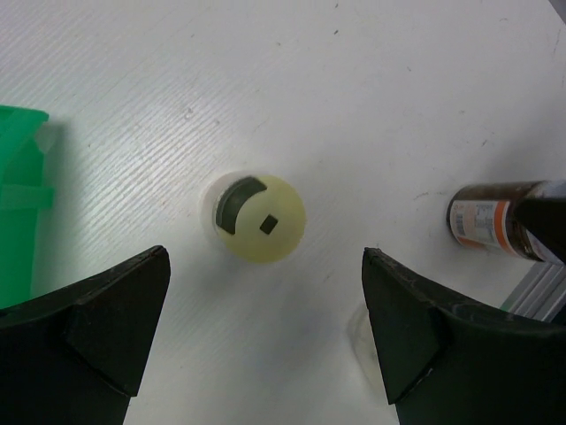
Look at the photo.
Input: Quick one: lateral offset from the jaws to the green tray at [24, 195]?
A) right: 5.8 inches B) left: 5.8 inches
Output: B
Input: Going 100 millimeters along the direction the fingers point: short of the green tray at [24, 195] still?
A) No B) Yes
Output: A
